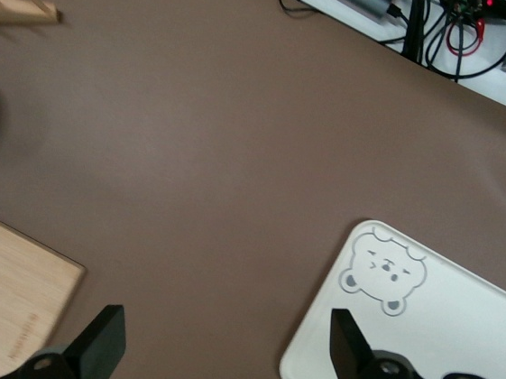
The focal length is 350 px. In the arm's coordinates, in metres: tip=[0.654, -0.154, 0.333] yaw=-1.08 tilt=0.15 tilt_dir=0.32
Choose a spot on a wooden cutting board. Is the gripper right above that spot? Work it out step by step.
Wooden cutting board: at (17, 285)
Going straight down, the gripper lands at: (237, 254)
Gap right in the picture ≈ -0.304 m
Gap up in the picture ≈ -0.037 m
Picture right, in the arm's axes = (cos(yaw), sin(yaw)) = (cos(-1.08), sin(-1.08)) = (0.471, -0.882)
Picture up, in the arm's axes = (-sin(yaw), cos(yaw)) = (0.882, 0.471)
Move = gap right * picture right + gap up * picture up = -0.304 * (0.471, -0.882) + (-0.037) * (0.882, 0.471) = (-0.176, 0.251) m
New position = tip + move = (0.654, -0.154) + (-0.176, 0.251) = (0.478, 0.097) m
Distance to move = sqrt((-0.176)^2 + 0.251^2) = 0.307 m
Lined up (within 0.02 m)? 0.307 >= 0.02, so no
